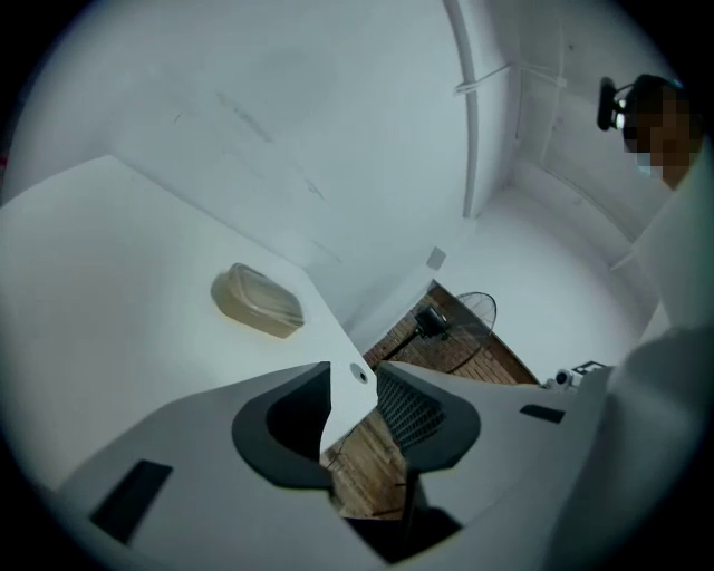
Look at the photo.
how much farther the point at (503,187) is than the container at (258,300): 126.2 centimetres
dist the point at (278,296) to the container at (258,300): 6.4 centimetres
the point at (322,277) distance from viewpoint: 86.1 centimetres
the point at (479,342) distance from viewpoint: 135.0 centimetres
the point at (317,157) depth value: 46.2 centimetres
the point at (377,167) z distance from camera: 61.6 centimetres
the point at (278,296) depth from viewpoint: 32.0 centimetres
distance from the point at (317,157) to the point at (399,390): 62.3 centimetres
